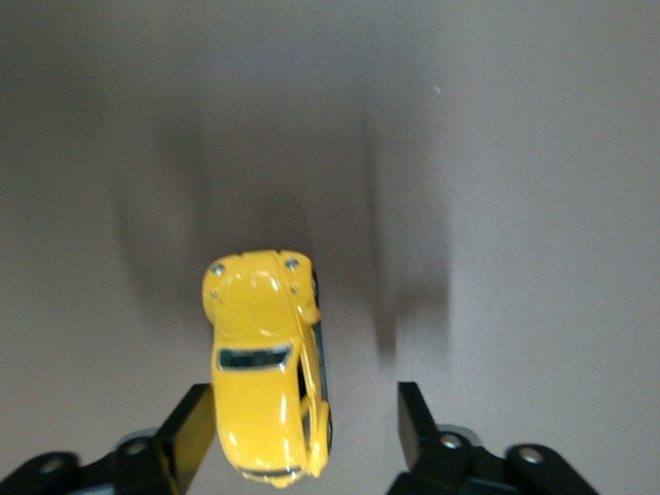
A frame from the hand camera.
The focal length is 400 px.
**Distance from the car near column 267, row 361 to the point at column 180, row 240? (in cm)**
7.1 centimetres.

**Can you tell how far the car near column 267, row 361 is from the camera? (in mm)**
143 millimetres.

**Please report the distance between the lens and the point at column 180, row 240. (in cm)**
17.7 centimetres.

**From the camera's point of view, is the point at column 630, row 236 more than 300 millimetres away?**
No.

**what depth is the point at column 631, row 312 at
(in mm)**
164 millimetres.

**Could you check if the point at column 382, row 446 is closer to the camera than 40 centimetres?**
Yes.

